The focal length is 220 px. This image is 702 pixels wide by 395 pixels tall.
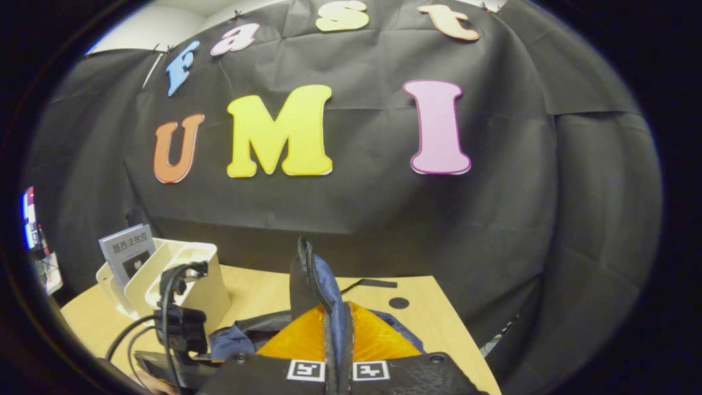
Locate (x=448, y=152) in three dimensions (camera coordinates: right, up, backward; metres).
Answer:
(0.252, 0.139, -0.523)

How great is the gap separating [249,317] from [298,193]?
41.4 cm

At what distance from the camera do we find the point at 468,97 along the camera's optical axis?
19.93 inches

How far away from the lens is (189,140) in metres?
0.673

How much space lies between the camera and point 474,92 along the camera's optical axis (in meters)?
0.502

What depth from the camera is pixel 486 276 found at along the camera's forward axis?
570mm

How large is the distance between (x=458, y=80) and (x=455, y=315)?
742 mm

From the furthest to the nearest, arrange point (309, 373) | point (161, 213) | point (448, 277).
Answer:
point (161, 213) > point (448, 277) > point (309, 373)

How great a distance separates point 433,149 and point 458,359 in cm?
55.9

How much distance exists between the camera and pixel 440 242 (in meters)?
0.602

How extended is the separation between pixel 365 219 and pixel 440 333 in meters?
0.396

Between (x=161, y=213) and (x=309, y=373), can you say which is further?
(x=161, y=213)

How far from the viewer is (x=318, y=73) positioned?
585 millimetres

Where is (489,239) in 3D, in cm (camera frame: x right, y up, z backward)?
(42.1, -12.6, -55.9)

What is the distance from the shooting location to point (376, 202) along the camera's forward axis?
0.588m

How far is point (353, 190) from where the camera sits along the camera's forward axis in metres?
0.594

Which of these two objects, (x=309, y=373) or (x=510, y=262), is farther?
(x=510, y=262)

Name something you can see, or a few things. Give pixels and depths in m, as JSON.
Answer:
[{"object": "cream bookshelf", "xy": [193, 284], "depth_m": 0.309}]
